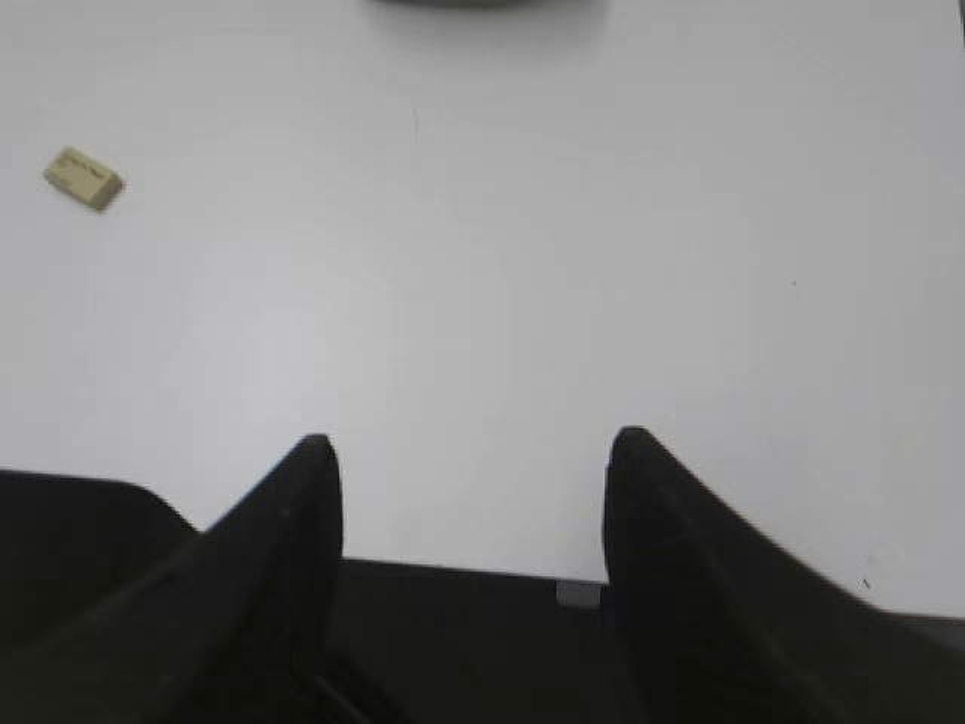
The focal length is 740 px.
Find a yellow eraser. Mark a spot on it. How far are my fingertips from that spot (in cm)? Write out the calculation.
Where the fingertips would meet: pixel (478, 489), depth ≈ 12.1 cm
Yellow eraser: pixel (76, 174), depth ≈ 38.1 cm
Ahead = object depth − fingertip depth = 38.1 − 12.1 = 26.0 cm
Right of the fingertips ≈ -20.8 cm
Down from the fingertips ≈ -10.7 cm
Distance = √(ahead² + right² + down²) = √(26.0² + (-20.8)² + (-10.7)²) = 35.0 cm
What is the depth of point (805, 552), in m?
0.334
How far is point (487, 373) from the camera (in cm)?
36.0
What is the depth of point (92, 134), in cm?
40.1
